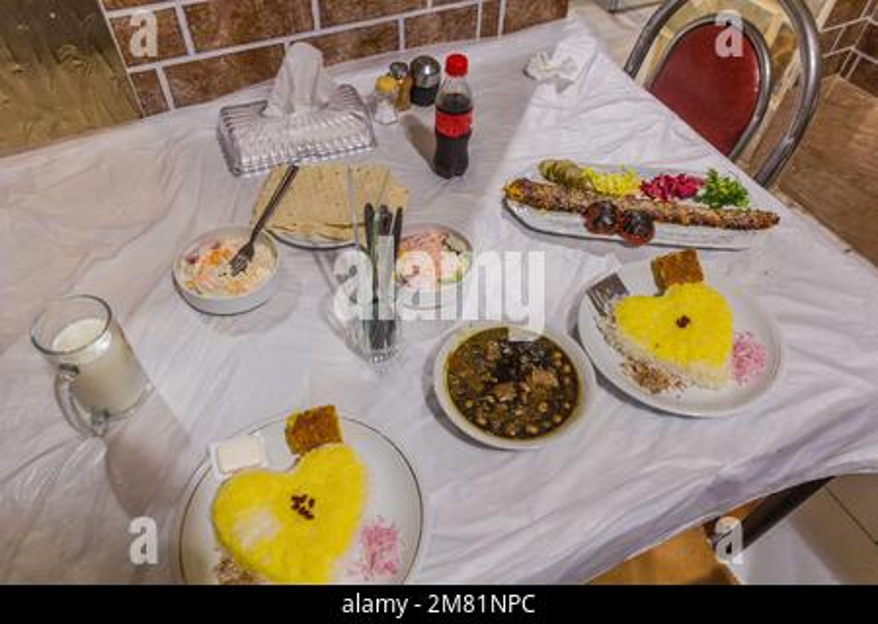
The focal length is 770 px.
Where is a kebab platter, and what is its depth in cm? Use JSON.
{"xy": [637, 205], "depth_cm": 92.0}
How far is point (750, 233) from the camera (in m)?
0.91
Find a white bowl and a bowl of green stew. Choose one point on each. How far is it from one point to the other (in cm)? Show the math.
White bowl: at (504, 441), depth ≈ 71.1 cm
Bowl of green stew: at (514, 385), depth ≈ 75.1 cm
Gap in the image plane ≈ 5.0 cm
Depth gap = 75.1 - 71.1 = 4.0 cm
Straight-line distance = √(gap in the image plane² + depth gap²) = √(5.0² + 4.0²) = 6.4 cm
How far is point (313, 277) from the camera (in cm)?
87.4
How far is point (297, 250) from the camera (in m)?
0.90
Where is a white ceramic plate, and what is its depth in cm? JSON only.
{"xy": [660, 229], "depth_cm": 91.6}
